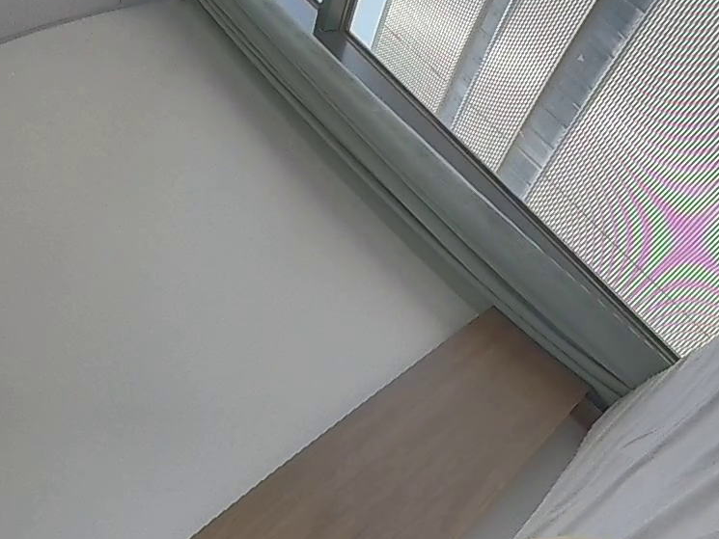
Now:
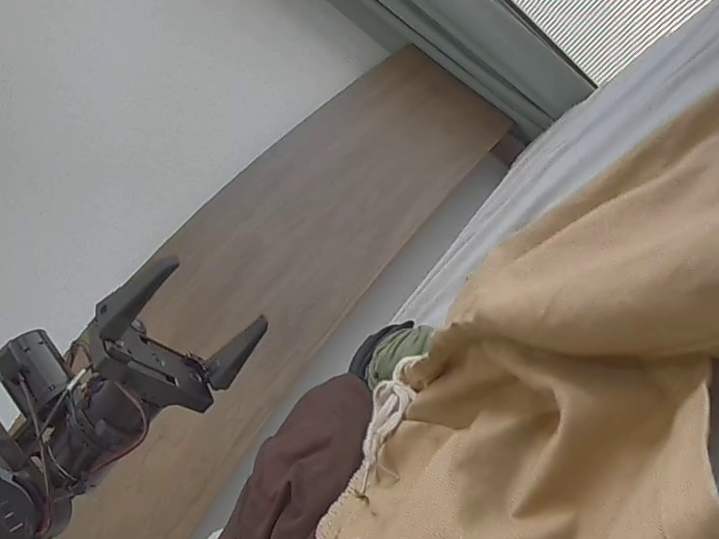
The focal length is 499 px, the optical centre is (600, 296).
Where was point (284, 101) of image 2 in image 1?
[371, 359]
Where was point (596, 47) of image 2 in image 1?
[670, 319]
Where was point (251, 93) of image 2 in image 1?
[341, 348]
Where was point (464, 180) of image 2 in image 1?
[541, 448]
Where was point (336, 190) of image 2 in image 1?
[415, 457]
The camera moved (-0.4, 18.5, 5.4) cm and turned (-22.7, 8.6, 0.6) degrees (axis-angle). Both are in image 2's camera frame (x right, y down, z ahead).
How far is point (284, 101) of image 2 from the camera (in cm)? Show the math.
Same point in image 1: (371, 359)
Lens distortion: too large to triangulate
Estimated depth ~ 108.9 cm
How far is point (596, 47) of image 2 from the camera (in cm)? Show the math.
Same point in image 1: (670, 319)
Lens distortion: too large to triangulate
Estimated depth ~ 124.6 cm
